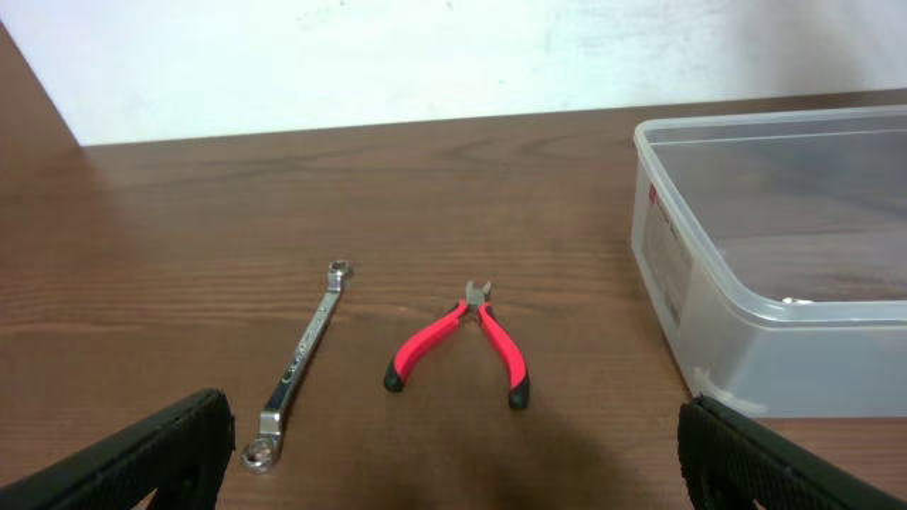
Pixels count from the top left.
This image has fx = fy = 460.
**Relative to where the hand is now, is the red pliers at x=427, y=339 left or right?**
From what I can see, left.

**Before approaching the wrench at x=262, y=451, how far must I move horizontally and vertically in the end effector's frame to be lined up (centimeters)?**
In the end effector's frame, pointing the fingers straight at the wrench at x=262, y=451 calls for a shift of 10.7 cm to the left and 13.7 cm down.

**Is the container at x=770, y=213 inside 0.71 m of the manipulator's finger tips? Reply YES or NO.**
YES

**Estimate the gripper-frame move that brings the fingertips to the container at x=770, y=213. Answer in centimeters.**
You'd move 24.8 cm to the right, 5.6 cm down and 26.8 cm forward.

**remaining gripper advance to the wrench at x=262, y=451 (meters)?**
0.110 m along the approach axis.

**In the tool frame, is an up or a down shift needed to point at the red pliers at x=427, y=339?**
Move the gripper down.

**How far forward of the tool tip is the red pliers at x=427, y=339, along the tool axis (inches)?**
Looks like 6.9 in.

